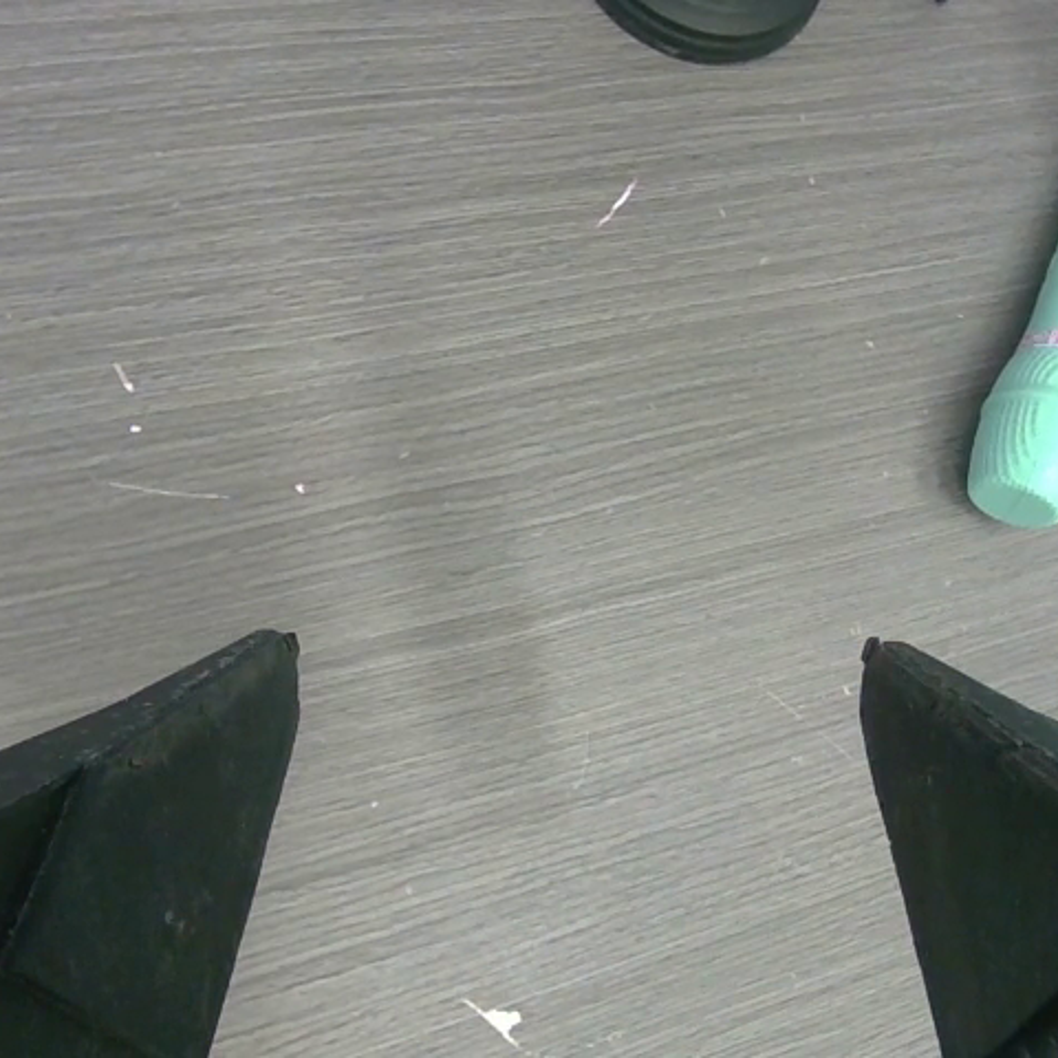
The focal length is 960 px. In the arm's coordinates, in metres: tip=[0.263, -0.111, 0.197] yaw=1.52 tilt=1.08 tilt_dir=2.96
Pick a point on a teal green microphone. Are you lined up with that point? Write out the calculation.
Teal green microphone: at (1050, 397)
Going straight down, the gripper lands at: (457, 687)
Error right in the image ≈ 0.208 m
Error up in the image ≈ 0.105 m
Image right, in the arm's axes = (cos(yaw), sin(yaw)) = (cos(1.52), sin(1.52)) = (0.051, 0.999)
Image up, in the arm's axes = (-sin(yaw), cos(yaw)) = (-0.999, 0.051)
Move = error right × image right + error up × image up = 0.208 × (0.051, 0.999) + 0.105 × (-0.999, 0.051) = (-0.094, 0.213) m
Goal = tip + move = (0.263, -0.111) + (-0.094, 0.213) = (0.169, 0.102) m
Length of the move = √((-0.094)² + 0.213²) = 0.233 m
Lined up (within 0.02 m)? 0.233 ≥ 0.02, so no
